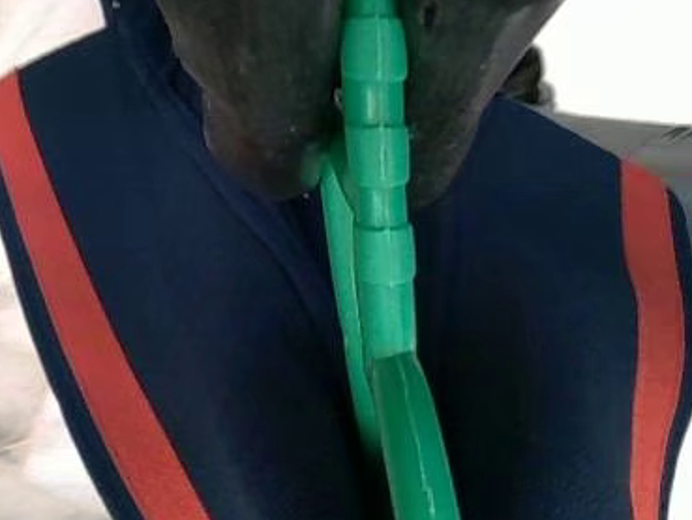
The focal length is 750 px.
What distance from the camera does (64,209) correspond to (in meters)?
0.13

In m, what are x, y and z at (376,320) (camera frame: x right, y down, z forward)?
(0.003, 0.006, 0.077)

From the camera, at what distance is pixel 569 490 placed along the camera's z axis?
0.357ft

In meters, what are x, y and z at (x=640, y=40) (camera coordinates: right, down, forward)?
(0.339, -0.255, 0.897)

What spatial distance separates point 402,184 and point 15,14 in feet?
2.55

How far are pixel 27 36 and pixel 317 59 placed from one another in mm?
777

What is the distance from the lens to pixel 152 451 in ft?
0.36

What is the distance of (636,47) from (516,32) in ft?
3.04

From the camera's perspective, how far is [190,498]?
10.7 centimetres

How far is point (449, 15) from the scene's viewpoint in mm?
61

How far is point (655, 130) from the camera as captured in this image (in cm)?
33.9

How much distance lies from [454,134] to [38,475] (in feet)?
3.83

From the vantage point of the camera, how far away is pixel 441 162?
7.8 centimetres

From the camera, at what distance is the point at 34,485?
43.25 inches

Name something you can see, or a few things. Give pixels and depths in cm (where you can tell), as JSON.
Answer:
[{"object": "hanger", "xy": [385, 275]}, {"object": "collar", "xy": [139, 404], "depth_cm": 11.4}]
